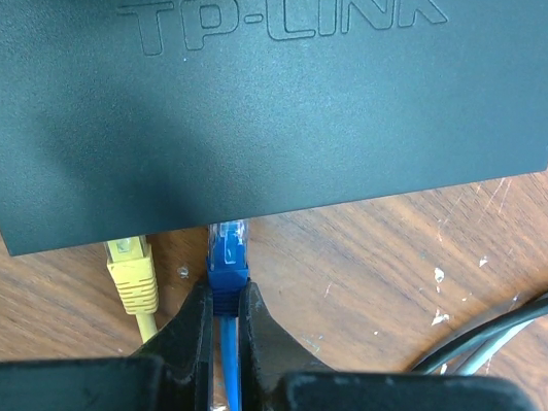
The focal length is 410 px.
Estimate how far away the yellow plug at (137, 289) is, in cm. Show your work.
Actual span ≈ 1.2 cm
Endpoints: (119, 293), (156, 286)
Apparent span = √((156 - 119)² + (293 - 286)²) = 38 px
Depth = focal length · actual span / apparent span = 410 · 1.2 / 38 = 12.9 cm
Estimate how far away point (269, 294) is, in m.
0.157
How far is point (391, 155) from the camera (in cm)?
11.1
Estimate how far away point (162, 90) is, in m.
0.093
